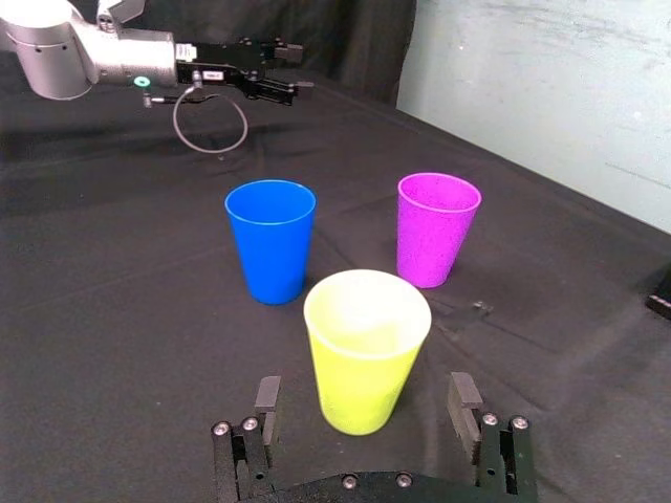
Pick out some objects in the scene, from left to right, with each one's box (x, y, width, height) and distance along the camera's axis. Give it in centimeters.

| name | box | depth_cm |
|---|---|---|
| blue cup | [224, 179, 93, 126] | 33.2 |
| yellow cup | [304, 269, 127, 166] | 24.0 |
| purple cup | [397, 173, 84, 115] | 29.2 |

